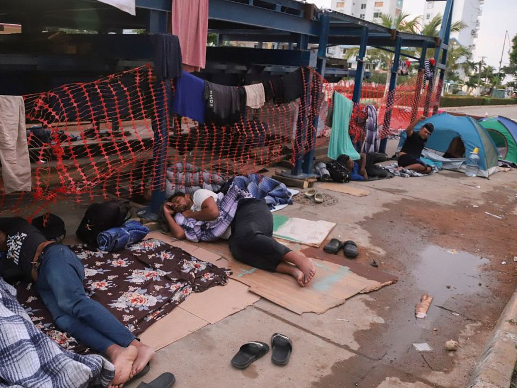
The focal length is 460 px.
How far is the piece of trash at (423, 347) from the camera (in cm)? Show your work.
Endpoints: (413, 347), (430, 347)
Physical span ≈ 13.6 cm
Apparent span = 430 - 413 = 17 px
Distance = focal length · physical span / apparent span = 460 · 13.6 / 17 = 368.0 cm
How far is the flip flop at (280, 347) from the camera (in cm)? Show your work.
Endpoints: (281, 333), (281, 366)
Physical span ≈ 24.1 cm
Apparent span = 366 - 333 = 33 px
Distance = focal length · physical span / apparent span = 460 · 24.1 / 33 = 335.9 cm
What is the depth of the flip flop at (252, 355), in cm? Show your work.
Endpoints: (232, 366), (264, 342)
Physical span ≈ 29.3 cm
Apparent span = √((264 - 232)² + (366 - 342)²) = 40 px
Distance = focal length · physical span / apparent span = 460 · 29.3 / 40 = 336.9 cm
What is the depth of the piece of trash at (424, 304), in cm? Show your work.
Endpoints: (427, 294), (418, 318)
Physical span ≈ 24.0 cm
Apparent span = √((427 - 418)² + (318 - 294)²) = 26 px
Distance = focal length · physical span / apparent span = 460 · 24.0 / 26 = 424.6 cm
